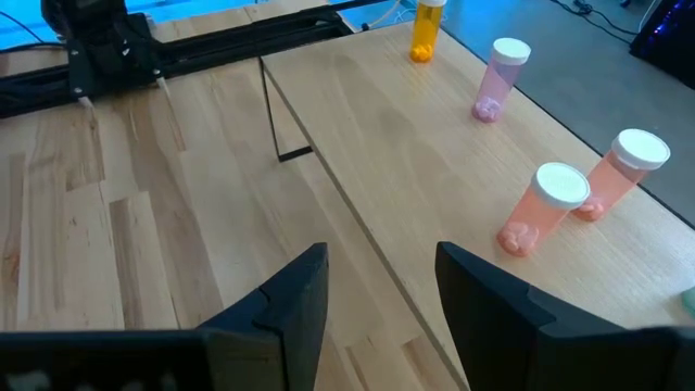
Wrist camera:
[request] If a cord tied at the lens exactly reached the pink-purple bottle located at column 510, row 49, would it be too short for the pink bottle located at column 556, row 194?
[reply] no
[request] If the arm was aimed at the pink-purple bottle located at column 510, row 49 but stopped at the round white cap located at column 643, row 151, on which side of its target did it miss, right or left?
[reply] right
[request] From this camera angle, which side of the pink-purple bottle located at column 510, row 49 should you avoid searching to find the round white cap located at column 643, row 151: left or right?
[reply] left
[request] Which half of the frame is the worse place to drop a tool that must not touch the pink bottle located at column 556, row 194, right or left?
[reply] right
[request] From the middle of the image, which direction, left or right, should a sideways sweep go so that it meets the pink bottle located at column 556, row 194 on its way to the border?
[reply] right
